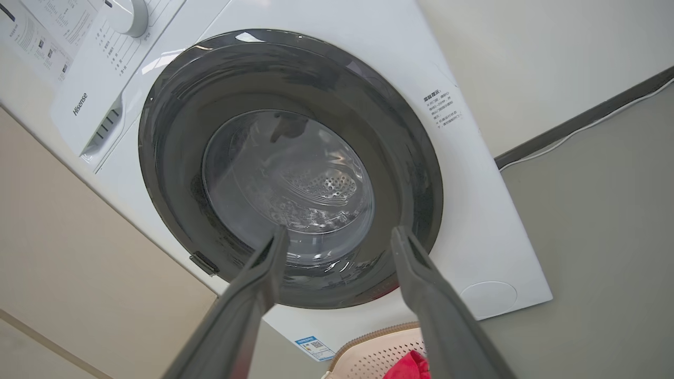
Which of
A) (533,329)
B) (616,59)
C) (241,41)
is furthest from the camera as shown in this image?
(616,59)

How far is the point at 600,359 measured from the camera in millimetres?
359

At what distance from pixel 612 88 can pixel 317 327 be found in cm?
99.0

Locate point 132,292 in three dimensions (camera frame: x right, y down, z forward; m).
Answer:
(-0.650, 0.325, 0.800)

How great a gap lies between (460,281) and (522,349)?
0.534 feet

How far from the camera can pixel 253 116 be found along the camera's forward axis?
14.40 inches

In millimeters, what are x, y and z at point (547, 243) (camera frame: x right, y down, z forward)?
(449, 114, 539)

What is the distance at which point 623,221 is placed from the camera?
1.558 feet

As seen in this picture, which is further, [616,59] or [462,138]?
[616,59]

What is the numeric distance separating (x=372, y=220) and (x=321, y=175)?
11.5 cm

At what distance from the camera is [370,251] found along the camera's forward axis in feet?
1.297

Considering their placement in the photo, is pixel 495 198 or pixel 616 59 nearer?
pixel 495 198

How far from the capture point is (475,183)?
1.132 feet

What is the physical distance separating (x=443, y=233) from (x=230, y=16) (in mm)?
395

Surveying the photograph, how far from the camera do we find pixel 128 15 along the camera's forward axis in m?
0.276

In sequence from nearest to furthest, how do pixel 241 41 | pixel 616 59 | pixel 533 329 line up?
pixel 241 41 < pixel 533 329 < pixel 616 59

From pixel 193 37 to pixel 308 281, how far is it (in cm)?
42.7

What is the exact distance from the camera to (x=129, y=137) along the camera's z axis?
1.220 feet

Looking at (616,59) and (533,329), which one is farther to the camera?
(616,59)

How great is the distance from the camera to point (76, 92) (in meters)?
0.341

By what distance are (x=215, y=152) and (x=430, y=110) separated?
31.4cm

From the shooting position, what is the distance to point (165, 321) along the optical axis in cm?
85.1

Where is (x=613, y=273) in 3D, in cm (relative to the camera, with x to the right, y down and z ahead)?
(48.2, 14.6, 42.6)
